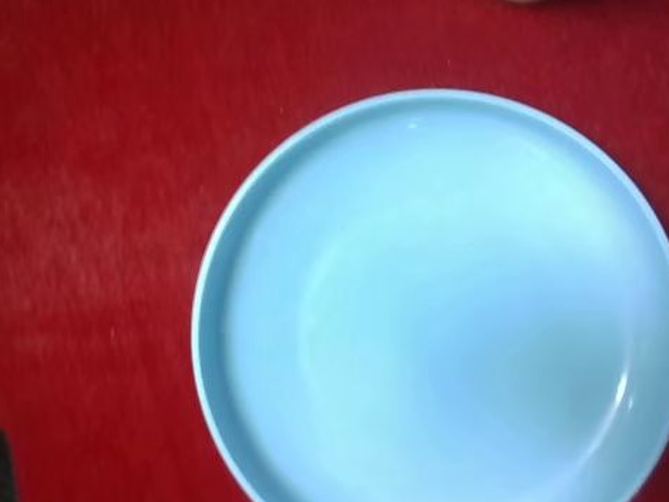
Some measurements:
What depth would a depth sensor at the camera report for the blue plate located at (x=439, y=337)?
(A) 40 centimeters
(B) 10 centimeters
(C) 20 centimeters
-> (A)
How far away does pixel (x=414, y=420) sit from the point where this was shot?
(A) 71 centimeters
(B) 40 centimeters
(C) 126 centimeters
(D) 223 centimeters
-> (B)
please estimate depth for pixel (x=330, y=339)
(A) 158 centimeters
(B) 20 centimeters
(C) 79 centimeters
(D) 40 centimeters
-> (D)
